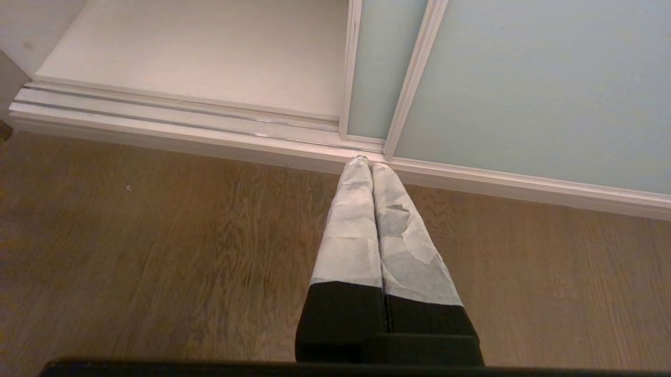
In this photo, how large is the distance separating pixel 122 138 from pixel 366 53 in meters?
0.597

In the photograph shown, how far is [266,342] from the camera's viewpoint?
627 millimetres

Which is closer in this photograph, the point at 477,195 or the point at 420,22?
the point at 420,22

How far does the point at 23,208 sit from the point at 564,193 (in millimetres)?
1170

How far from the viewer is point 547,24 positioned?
1.376 feet

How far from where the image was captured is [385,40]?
508mm

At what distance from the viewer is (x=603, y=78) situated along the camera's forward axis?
1.577 ft

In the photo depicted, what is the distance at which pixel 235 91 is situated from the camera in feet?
2.552

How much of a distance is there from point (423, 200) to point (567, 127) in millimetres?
310

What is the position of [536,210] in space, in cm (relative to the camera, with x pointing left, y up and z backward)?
(-46.8, -4.9, -78.2)

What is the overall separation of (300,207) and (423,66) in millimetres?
397

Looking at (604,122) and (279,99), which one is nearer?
(604,122)

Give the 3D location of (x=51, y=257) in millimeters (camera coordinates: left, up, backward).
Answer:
(570, -136, -670)

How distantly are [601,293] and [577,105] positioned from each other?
1.444ft

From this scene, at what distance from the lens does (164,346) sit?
0.614m

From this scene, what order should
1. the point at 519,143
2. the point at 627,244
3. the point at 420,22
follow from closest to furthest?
the point at 420,22 < the point at 519,143 < the point at 627,244

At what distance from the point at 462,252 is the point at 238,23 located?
2.584ft

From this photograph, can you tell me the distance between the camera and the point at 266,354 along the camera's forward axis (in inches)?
24.34

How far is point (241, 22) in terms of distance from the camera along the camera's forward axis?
2.868 feet

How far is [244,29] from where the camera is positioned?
86.5cm

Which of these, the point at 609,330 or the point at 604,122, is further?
the point at 609,330

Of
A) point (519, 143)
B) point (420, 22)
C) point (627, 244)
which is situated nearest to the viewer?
point (420, 22)

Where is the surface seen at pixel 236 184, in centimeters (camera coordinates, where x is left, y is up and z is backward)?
(22.4, 1.1, -76.4)
